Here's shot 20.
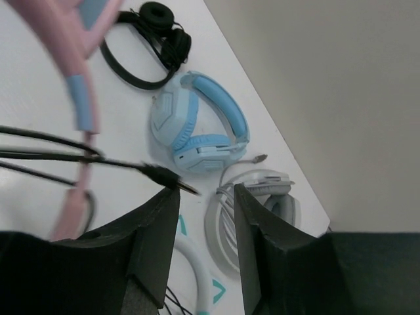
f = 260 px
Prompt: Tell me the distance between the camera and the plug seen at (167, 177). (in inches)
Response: 5.0

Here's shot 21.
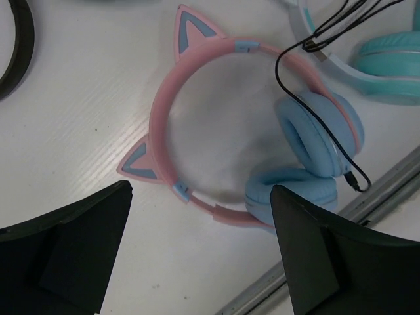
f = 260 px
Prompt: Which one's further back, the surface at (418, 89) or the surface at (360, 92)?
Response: surface at (360, 92)

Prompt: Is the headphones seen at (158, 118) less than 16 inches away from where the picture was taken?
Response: Yes.

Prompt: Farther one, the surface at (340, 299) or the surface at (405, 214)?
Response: surface at (405, 214)

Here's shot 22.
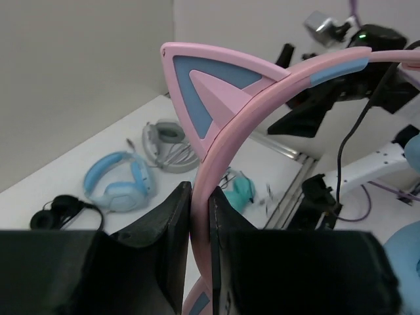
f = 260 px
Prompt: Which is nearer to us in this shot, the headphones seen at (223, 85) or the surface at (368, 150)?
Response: headphones seen at (223, 85)

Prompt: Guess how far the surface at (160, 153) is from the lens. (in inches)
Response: 36.4

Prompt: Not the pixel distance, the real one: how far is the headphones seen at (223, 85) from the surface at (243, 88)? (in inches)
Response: 0.3

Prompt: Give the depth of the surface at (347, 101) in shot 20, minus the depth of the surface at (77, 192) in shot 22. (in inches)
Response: -8.3

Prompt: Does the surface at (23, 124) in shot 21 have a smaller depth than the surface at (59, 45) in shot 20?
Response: No.

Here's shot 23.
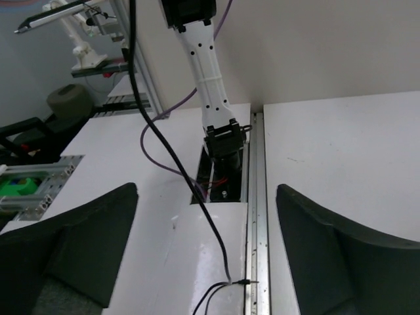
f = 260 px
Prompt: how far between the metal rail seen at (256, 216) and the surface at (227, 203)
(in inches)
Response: 2.7

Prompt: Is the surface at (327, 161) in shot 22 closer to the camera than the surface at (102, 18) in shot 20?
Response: No.

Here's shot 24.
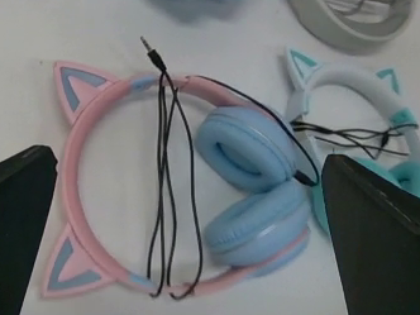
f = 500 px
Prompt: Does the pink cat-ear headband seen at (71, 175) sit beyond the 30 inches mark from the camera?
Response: No.

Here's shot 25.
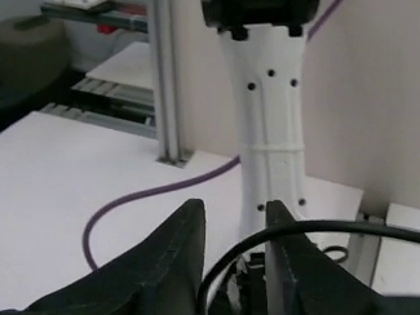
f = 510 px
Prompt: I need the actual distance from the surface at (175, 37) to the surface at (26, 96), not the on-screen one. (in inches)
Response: 21.7

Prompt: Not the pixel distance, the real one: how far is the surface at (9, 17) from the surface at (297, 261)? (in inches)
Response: 115.5

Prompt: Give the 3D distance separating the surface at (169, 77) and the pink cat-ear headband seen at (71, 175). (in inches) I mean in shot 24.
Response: 4.8

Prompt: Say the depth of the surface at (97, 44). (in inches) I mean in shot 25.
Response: 98.4

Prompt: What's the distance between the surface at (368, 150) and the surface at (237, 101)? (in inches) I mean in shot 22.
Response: 35.6

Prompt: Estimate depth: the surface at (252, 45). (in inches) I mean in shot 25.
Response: 15.7

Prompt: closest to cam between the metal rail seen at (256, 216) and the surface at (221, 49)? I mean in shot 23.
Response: metal rail seen at (256, 216)

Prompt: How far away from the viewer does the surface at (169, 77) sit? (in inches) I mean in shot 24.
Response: 16.8

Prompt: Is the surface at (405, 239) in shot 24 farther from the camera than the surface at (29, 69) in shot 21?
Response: No.

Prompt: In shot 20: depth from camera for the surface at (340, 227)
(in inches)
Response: 30.3

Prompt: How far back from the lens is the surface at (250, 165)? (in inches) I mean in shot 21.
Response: 11.5

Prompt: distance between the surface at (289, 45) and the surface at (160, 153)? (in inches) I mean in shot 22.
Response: 24.0

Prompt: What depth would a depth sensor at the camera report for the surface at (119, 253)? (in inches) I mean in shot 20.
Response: 2.4

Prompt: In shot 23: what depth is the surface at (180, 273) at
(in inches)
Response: 18.1

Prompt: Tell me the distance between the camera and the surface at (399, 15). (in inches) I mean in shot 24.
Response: 23.8

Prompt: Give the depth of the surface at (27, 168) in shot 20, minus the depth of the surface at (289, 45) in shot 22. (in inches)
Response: -3.9

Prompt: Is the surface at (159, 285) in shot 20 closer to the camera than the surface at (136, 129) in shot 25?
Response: Yes.

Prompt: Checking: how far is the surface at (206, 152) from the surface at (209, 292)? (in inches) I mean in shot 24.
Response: 4.6

